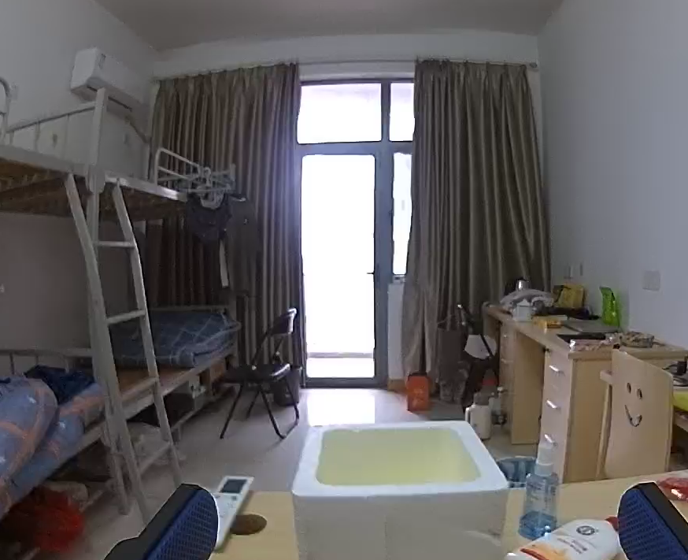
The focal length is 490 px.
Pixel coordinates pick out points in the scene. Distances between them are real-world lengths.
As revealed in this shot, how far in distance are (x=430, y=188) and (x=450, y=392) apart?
62.81 inches

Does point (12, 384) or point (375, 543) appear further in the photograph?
point (12, 384)

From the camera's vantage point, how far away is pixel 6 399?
4.173ft

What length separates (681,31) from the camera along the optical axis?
1.563 meters

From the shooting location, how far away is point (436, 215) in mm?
3753

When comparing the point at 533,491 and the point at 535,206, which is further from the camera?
the point at 535,206

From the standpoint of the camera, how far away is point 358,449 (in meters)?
0.504

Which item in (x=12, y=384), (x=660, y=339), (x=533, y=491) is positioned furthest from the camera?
(x=660, y=339)

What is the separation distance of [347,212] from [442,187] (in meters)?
0.808

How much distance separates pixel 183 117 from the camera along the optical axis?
3962 millimetres

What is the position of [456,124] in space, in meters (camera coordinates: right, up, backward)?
(0.871, 1.279, -3.716)

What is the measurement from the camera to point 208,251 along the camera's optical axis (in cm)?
392.0

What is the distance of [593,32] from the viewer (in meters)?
2.526

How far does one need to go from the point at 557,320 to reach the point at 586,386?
84.4 centimetres

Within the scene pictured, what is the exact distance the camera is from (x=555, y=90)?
335.9 cm

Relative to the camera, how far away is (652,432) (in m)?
0.963

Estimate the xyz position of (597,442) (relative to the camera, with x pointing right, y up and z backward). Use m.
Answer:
(1.009, -0.638, -1.676)

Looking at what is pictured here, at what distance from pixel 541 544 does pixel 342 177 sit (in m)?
3.780

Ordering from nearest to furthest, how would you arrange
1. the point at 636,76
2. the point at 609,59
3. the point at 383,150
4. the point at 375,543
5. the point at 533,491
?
the point at 375,543 → the point at 533,491 → the point at 636,76 → the point at 609,59 → the point at 383,150

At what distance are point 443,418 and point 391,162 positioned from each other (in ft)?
6.958

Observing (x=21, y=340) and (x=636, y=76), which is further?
(x=21, y=340)

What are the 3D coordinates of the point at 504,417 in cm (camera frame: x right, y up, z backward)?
(97.3, -83.6, -276.4)

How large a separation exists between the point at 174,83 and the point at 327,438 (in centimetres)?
428.4
